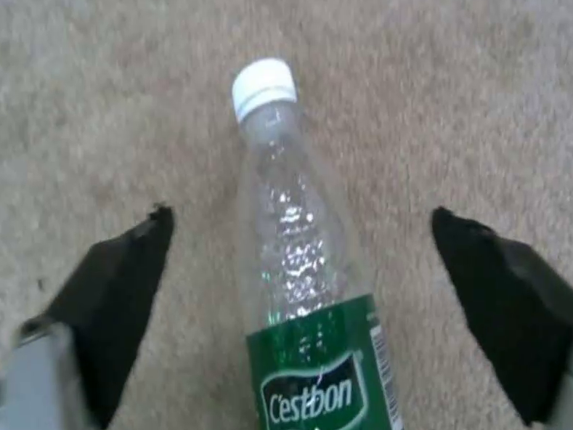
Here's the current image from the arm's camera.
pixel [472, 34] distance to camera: 22.8 cm
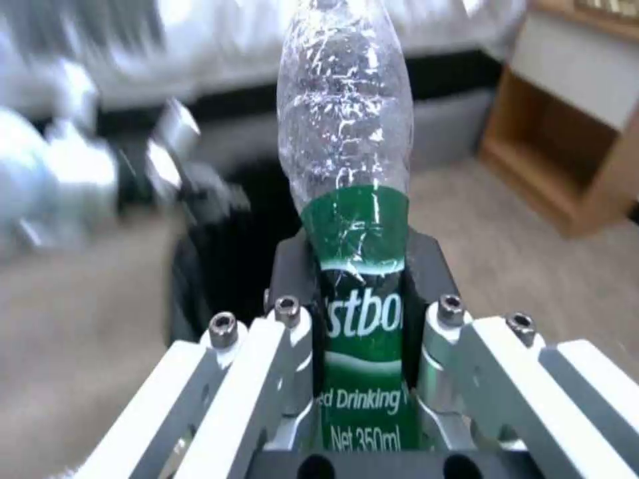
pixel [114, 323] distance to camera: 70.2 cm
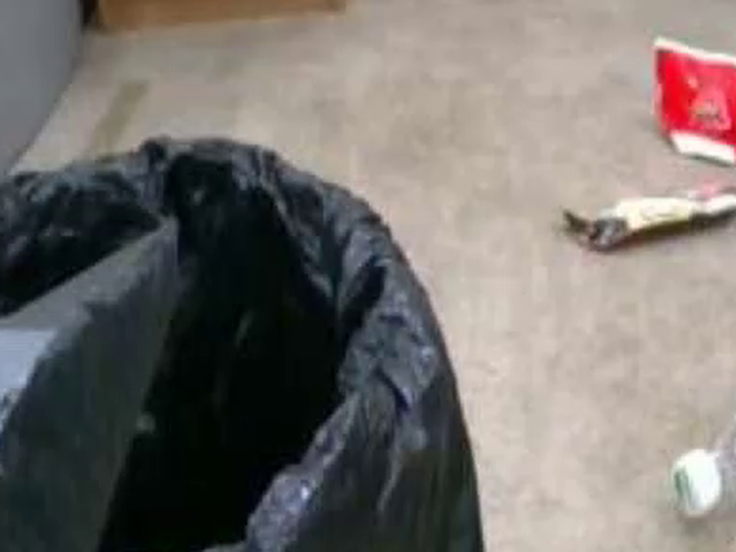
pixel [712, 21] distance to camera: 135.0 cm
